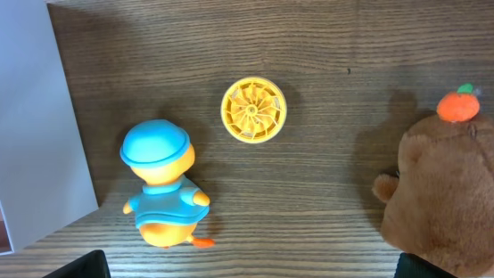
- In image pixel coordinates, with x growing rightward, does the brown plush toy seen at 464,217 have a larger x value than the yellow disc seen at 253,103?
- yes
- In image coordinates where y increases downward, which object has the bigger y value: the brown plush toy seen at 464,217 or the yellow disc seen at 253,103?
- the brown plush toy
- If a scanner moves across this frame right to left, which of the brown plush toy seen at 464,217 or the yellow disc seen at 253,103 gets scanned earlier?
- the brown plush toy
